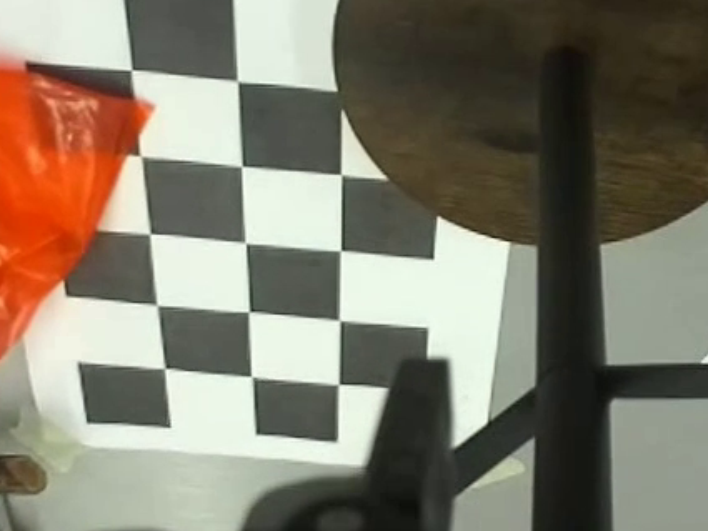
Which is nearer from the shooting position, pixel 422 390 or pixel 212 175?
pixel 422 390

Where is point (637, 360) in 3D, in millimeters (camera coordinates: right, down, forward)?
(128, 43, 543)

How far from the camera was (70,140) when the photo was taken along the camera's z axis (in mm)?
501

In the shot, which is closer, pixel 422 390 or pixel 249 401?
pixel 422 390

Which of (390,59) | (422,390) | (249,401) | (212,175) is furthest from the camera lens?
(249,401)

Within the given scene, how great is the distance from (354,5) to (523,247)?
0.133 meters

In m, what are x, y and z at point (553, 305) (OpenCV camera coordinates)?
(0.055, 0.011, 0.332)

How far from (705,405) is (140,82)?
0.288 m

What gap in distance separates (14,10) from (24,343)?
0.170 m

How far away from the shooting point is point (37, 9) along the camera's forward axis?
474 mm

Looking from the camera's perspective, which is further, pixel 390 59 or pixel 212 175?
pixel 212 175

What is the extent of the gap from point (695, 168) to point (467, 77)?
0.312 feet

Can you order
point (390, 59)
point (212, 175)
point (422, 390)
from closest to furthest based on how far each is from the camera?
point (422, 390) → point (390, 59) → point (212, 175)

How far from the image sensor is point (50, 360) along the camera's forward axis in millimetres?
588

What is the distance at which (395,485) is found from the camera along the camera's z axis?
0.419 feet

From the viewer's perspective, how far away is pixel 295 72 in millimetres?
475

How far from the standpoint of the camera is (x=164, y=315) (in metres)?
0.563

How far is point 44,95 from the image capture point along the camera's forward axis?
0.491 metres

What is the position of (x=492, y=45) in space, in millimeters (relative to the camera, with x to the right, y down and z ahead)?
(50, -80, 438)

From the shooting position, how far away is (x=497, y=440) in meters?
0.320

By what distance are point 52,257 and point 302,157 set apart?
0.116 m

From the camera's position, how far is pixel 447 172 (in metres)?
0.474

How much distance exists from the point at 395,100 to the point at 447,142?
0.026m
